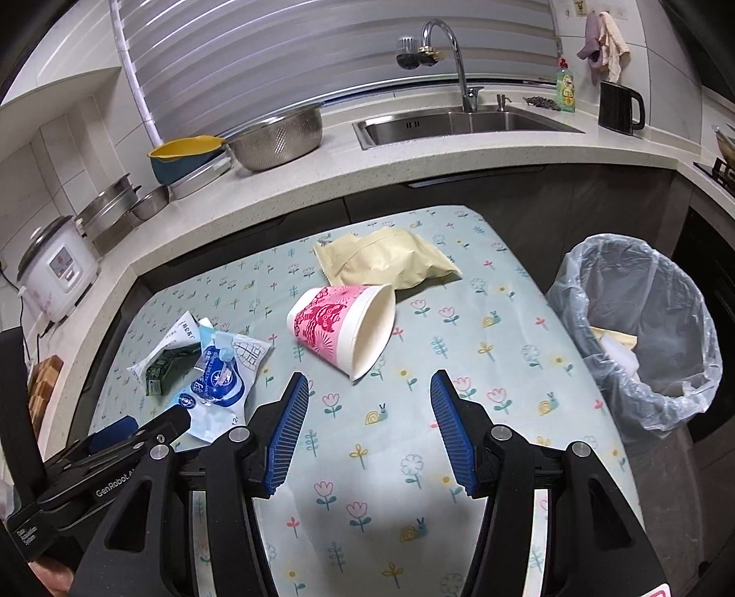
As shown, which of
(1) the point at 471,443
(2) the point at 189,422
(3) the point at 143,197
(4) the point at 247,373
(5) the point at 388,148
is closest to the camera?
(1) the point at 471,443

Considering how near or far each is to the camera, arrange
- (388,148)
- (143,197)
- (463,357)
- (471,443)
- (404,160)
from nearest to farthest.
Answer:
1. (471,443)
2. (463,357)
3. (404,160)
4. (388,148)
5. (143,197)

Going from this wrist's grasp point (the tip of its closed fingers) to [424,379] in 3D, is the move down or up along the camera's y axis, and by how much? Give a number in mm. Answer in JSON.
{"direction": "down", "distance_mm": 21}

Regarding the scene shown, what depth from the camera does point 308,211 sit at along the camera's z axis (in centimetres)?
47.0

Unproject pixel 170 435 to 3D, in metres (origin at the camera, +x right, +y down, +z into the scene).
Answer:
(-0.121, 0.077, 0.130)

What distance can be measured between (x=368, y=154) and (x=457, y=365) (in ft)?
1.376

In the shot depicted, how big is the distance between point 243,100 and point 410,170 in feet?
2.568

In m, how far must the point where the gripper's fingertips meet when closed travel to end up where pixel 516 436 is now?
0.071

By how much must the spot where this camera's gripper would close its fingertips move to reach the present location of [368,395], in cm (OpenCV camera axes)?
(-0.2, 3.5, 10.0)

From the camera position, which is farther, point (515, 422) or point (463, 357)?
point (463, 357)

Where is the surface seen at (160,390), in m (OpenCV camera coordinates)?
(-0.266, 0.104, 0.281)

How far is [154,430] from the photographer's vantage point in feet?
0.388

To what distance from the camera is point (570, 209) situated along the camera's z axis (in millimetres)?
509

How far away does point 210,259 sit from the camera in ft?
1.614

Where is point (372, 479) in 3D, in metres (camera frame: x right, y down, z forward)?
(0.002, 0.123, 0.180)

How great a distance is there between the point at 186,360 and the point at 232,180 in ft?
1.703

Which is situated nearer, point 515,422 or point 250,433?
point 250,433

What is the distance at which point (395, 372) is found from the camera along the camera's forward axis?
0.780 feet

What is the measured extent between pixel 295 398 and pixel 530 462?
85 mm

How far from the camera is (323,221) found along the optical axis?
19.28 inches

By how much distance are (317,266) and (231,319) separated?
13.6 centimetres

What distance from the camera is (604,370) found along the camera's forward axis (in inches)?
7.29

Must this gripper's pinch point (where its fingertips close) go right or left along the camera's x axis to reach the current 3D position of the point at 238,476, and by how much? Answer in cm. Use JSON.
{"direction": "left", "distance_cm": 3.5}

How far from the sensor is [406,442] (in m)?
0.193

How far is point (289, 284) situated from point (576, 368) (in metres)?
0.337

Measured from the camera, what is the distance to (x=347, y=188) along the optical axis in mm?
443

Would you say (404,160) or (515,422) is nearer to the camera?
(515,422)
